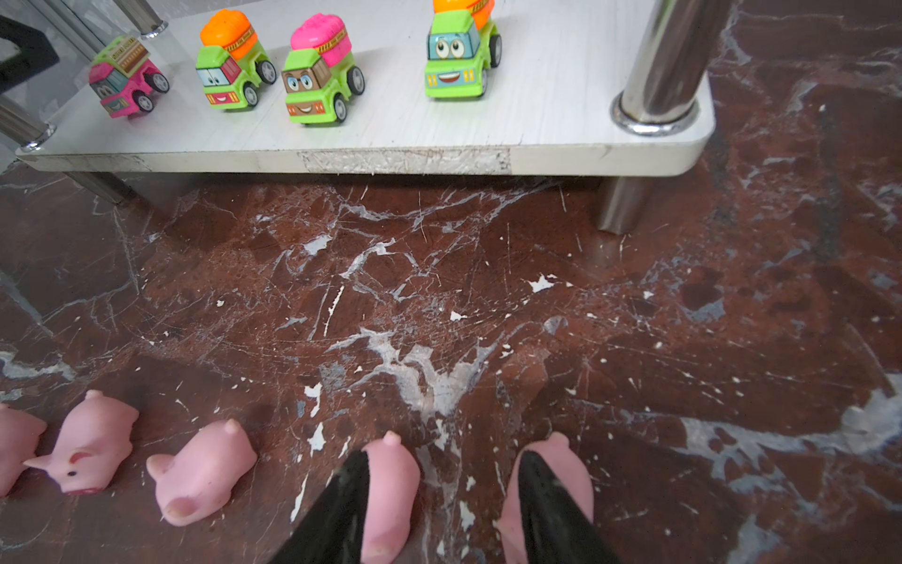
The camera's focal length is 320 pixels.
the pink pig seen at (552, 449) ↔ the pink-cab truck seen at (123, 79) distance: 35.5 cm
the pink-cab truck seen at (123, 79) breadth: 4.4 cm
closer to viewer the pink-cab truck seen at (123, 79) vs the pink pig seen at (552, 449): the pink pig
